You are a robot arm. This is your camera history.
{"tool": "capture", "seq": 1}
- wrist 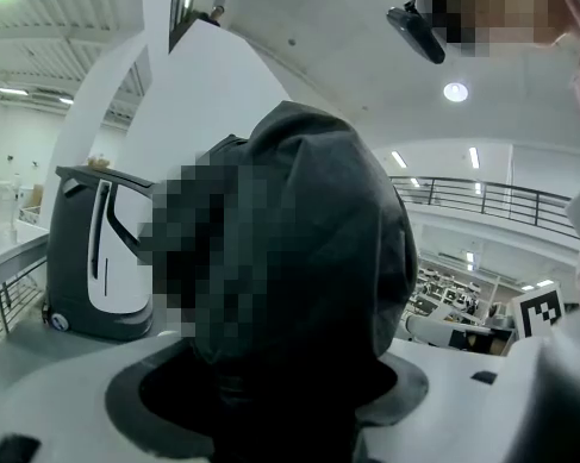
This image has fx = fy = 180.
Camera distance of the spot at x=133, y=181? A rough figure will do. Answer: Around 0.8 metres.
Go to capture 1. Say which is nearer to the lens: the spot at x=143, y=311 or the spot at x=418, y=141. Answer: The spot at x=143, y=311.
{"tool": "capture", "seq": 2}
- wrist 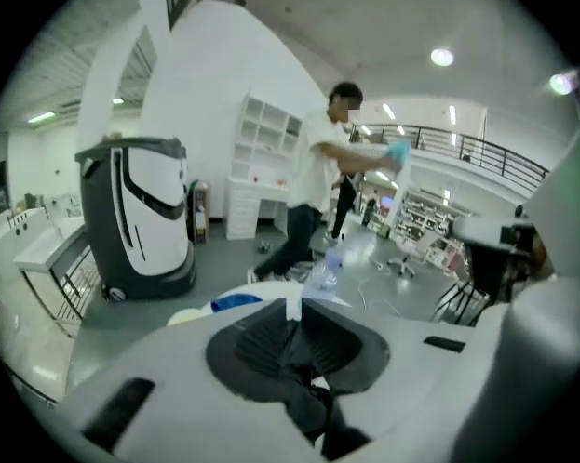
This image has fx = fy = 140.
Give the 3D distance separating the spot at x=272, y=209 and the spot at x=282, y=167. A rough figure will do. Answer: Around 0.8 metres.
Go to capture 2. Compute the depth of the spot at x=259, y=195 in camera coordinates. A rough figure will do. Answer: Around 1.7 metres.
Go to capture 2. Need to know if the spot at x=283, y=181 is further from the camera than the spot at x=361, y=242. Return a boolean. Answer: False
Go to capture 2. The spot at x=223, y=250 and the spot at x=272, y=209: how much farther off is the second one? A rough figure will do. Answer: Around 1.0 metres.
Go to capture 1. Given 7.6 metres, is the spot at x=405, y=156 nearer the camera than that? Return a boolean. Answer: True
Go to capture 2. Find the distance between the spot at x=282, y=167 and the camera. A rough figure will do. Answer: Around 2.2 metres.
